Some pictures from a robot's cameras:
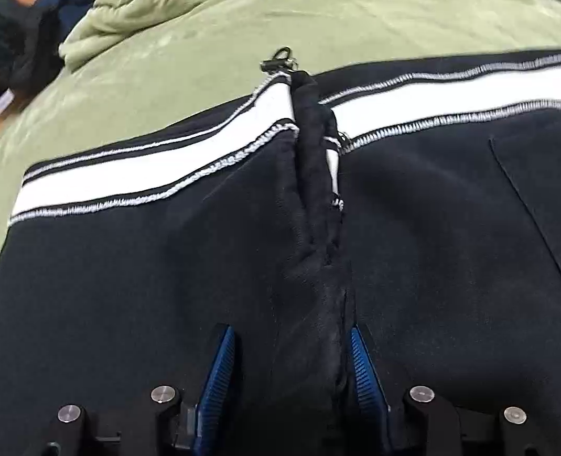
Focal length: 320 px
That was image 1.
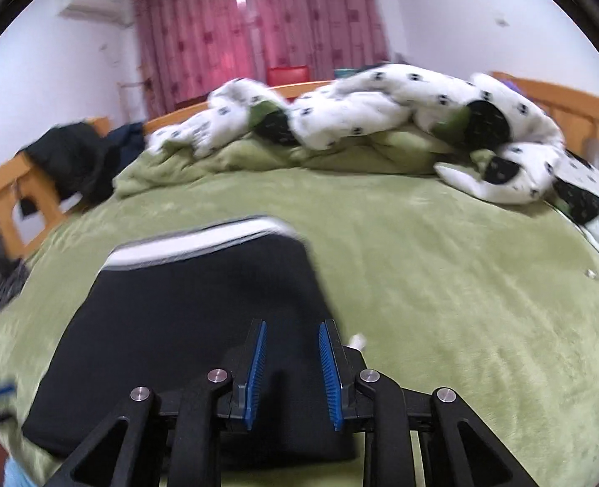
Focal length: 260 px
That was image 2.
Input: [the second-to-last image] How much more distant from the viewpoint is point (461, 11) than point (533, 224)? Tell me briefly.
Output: 16.5 cm behind.
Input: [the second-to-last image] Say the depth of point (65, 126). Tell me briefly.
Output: Approximately 38.2 cm.
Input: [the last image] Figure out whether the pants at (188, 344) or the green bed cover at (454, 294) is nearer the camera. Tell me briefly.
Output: Looks like the pants.
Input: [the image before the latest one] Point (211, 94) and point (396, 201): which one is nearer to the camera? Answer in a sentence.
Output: I'd say point (396, 201).
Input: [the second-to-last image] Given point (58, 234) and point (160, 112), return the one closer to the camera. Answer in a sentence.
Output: The nearer one is point (58, 234).
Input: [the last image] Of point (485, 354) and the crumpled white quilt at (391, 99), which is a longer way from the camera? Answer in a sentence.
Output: The crumpled white quilt at (391, 99) is the farther one.
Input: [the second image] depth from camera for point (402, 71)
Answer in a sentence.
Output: Point (402, 71) sits about 45.9 cm away.
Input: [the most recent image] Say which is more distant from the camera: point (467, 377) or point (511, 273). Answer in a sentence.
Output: Point (511, 273) is further.
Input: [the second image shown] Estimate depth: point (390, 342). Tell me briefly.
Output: Roughly 21.2 cm.
